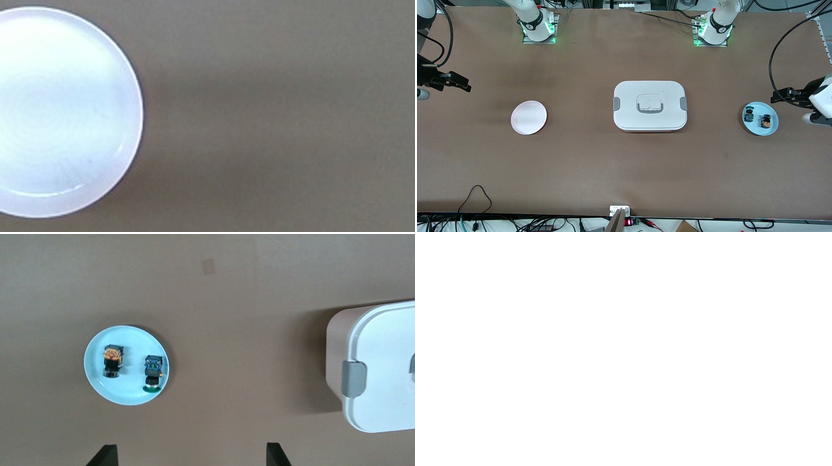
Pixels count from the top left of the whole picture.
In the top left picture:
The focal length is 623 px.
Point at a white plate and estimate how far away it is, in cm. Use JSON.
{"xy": [36, 114], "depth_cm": 54.7}
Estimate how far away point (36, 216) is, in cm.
54.7
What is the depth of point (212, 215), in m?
0.566
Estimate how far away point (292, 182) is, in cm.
56.1
